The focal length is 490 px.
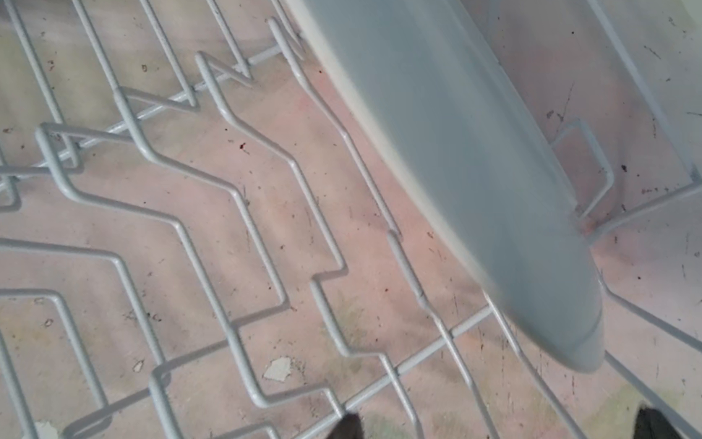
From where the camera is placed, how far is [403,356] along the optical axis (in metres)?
0.241

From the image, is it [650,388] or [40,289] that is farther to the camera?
[40,289]

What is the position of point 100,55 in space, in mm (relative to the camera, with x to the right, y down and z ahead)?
(-117, -77, 278)

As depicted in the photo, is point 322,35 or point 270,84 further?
point 270,84

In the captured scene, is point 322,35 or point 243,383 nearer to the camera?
point 322,35

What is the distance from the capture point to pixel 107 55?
0.914ft

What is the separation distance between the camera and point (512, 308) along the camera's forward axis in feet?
0.300

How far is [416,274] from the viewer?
0.243m

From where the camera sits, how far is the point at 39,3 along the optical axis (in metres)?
0.287

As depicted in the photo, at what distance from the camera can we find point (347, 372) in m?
0.245

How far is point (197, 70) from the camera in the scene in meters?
0.270

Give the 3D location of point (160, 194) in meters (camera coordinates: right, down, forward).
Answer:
(-0.085, -0.013, 0.268)

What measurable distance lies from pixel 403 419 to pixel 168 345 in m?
0.111

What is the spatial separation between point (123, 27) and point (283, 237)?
5.09 inches

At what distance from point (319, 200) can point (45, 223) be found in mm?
123

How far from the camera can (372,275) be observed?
0.247m

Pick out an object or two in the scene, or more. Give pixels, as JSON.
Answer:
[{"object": "plate", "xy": [412, 95]}]

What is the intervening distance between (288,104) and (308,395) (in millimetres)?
130
